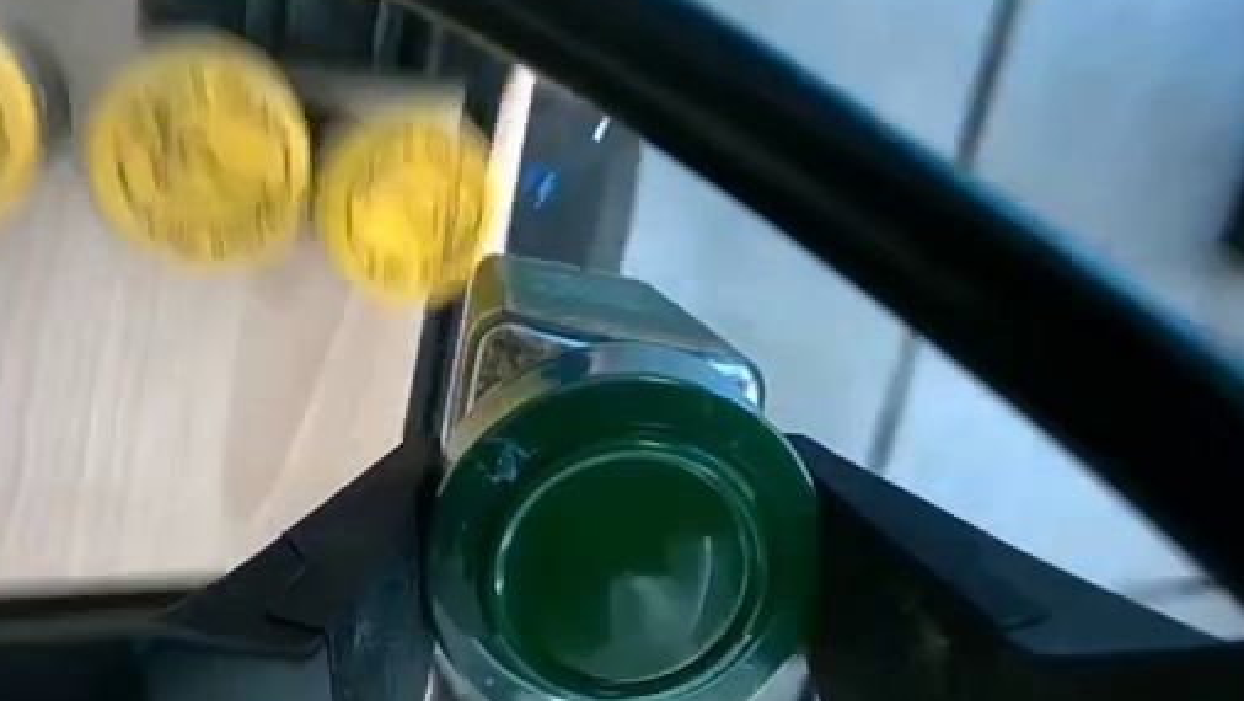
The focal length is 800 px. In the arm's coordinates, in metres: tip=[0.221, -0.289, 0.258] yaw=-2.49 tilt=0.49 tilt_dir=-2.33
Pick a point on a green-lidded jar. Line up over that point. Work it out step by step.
Green-lidded jar: at (623, 537)
Spot straight below the gripper: (611, 471)
Error right in the image ≈ -0.011 m
Error up in the image ≈ 0.003 m
Image right, in the arm's axes = (cos(yaw), sin(yaw)) = (cos(-2.49), sin(-2.49)) = (-0.795, -0.606)
Image up, in the arm's axes = (-sin(yaw), cos(yaw)) = (0.606, -0.795)
Move = error right · image right + error up · image up = -0.011 · (-0.795, -0.606) + 0.003 · (0.606, -0.795) = (0.011, 0.004) m
Goal = tip + move = (0.221, -0.289) + (0.011, 0.004) = (0.232, -0.285) m
Distance to move = √(0.011² + 0.004²) = 0.012 m
Lined up to begin with (within 0.02 m)? 0.012 < 0.02, so yes
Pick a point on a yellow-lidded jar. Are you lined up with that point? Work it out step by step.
Yellow-lidded jar: at (195, 141)
Spot straight below the gripper: (611, 471)
Error right in the image ≈ -0.037 m
Error up in the image ≈ 0.040 m
Image right, in the arm's axes = (cos(yaw), sin(yaw)) = (cos(-2.49), sin(-2.49)) = (-0.795, -0.606)
Image up, in the arm's axes = (-sin(yaw), cos(yaw)) = (0.606, -0.795)
Move = error right · image right + error up · image up = -0.037 · (-0.795, -0.606) + 0.040 · (0.606, -0.795) = (0.054, -0.009) m
Goal = tip + move = (0.221, -0.289) + (0.054, -0.009) = (0.275, -0.298) m
Distance to move = √(0.054² + (-0.009)²) = 0.055 m
Lined up (within 0.02 m)? 0.055 ≥ 0.02, so no
